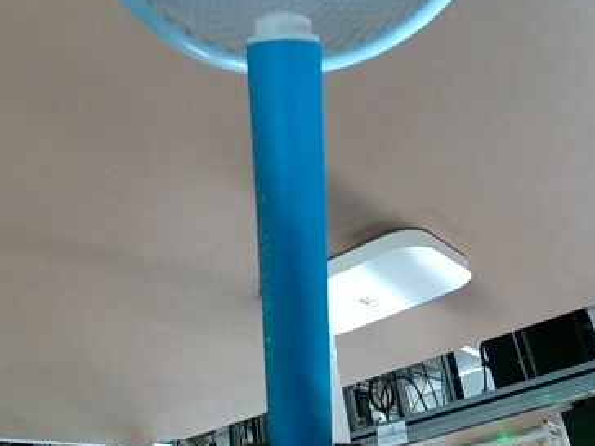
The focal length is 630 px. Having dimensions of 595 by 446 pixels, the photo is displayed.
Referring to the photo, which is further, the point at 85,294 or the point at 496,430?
the point at 496,430

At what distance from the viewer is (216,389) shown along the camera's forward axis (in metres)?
0.783

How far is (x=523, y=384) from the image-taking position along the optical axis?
132.0cm

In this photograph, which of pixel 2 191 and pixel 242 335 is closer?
pixel 2 191

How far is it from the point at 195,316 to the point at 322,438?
0.443 meters

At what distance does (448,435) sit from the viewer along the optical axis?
4.625 ft

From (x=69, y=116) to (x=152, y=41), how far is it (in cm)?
6.8

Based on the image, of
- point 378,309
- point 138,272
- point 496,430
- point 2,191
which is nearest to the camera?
point 2,191

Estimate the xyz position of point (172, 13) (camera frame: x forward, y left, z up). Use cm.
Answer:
(15.9, 3.0, 5.1)

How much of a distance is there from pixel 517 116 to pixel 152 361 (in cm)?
45.9

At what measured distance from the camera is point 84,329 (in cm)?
56.6

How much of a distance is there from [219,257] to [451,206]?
0.175 metres

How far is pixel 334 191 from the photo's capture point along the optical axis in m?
0.415

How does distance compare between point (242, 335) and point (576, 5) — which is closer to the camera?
point (576, 5)

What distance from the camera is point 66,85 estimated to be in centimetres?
30.6

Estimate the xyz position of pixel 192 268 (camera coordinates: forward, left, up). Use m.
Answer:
(0.487, 0.079, -0.035)

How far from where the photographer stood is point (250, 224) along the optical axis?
1.443ft

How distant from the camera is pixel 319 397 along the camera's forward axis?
0.135 meters

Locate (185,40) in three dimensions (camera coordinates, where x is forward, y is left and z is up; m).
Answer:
(0.161, 0.027, 0.045)

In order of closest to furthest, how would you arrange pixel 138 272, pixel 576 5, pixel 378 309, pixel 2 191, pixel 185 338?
pixel 576 5, pixel 2 191, pixel 138 272, pixel 378 309, pixel 185 338

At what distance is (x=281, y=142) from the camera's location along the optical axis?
0.122 metres

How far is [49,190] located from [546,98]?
291mm

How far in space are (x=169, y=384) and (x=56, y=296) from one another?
27.8cm
